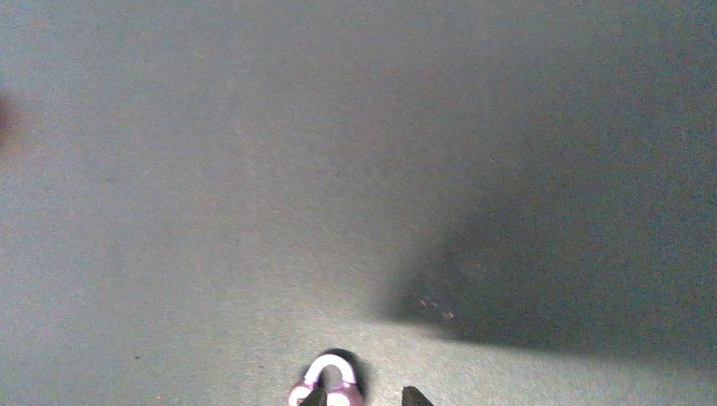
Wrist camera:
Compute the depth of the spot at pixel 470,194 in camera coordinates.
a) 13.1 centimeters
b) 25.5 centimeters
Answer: a
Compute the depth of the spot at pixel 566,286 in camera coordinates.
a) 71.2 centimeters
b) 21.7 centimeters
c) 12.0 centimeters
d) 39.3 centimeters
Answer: c
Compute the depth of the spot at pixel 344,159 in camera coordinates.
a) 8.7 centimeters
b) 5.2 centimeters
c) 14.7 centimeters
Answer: c
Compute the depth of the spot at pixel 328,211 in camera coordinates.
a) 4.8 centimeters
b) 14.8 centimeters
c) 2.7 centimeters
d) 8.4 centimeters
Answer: b
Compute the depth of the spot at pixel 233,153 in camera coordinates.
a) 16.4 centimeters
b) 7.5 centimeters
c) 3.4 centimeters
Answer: a
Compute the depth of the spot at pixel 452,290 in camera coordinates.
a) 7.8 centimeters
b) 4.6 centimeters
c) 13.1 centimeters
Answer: c
